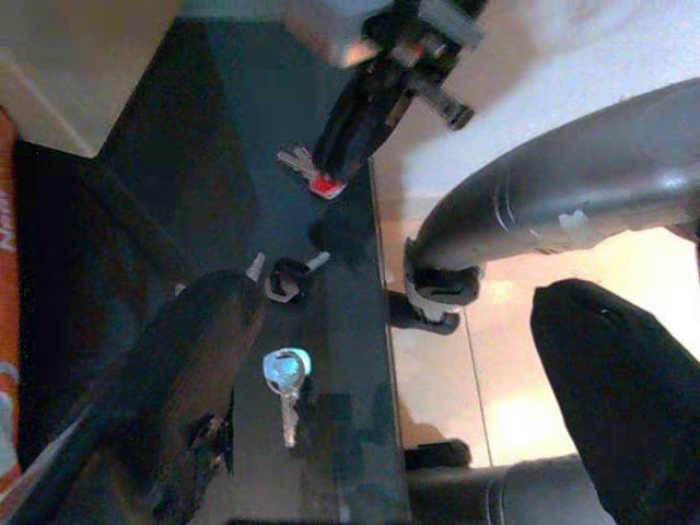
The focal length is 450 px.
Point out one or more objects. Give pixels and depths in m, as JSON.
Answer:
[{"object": "silver key", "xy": [287, 384], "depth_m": 0.260}]

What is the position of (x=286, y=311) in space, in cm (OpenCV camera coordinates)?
(-4.1, 3.0, 27.8)

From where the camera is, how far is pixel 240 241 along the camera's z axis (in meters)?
0.290

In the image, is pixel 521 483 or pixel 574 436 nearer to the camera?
pixel 574 436

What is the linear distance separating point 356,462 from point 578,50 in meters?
0.523

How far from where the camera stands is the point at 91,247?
0.278m

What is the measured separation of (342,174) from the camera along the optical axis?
277 millimetres

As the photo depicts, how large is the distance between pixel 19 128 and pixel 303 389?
242 mm

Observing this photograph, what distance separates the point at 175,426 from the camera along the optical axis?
63mm

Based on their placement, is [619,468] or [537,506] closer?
[619,468]

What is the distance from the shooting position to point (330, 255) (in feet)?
0.960

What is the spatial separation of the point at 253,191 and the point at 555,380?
9.80 inches

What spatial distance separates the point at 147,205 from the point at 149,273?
0.048m

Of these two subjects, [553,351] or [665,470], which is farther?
[553,351]

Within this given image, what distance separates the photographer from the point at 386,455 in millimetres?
260

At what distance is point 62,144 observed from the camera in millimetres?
288

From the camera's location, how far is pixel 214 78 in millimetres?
330

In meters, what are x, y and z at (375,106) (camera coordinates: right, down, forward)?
(0.012, -0.079, 0.222)
